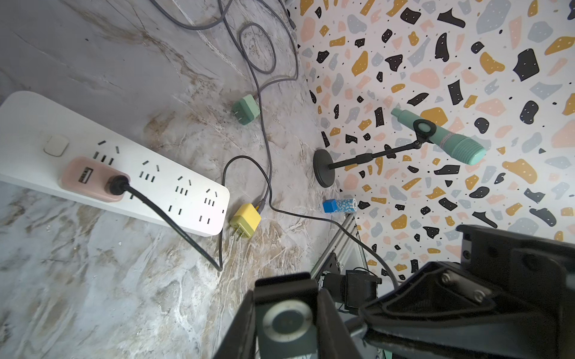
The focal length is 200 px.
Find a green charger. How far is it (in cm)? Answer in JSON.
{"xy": [246, 110], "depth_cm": 38.6}
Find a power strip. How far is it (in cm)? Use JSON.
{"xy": [190, 197], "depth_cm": 27.6}
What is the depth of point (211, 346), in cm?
29.8
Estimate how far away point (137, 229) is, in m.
0.25
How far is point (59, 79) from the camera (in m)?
0.21
